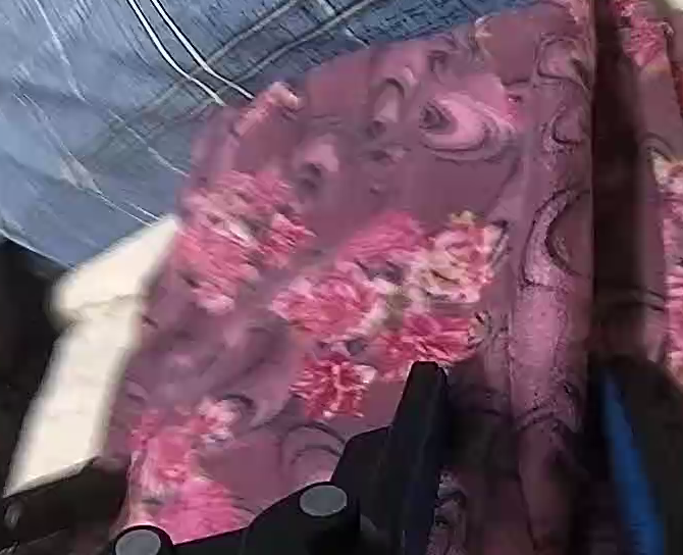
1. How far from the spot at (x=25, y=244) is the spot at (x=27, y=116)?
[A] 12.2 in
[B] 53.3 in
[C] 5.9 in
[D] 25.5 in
C
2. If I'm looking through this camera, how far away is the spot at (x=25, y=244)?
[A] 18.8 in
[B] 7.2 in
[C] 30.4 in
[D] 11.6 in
A
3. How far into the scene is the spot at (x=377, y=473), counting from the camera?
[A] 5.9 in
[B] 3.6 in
B
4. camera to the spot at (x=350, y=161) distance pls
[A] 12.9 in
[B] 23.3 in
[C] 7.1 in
C
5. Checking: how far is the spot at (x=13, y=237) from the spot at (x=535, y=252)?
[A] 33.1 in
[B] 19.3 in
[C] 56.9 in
B
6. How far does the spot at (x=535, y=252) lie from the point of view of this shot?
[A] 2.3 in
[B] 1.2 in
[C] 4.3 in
C
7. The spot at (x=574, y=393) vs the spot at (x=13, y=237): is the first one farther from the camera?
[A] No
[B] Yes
A
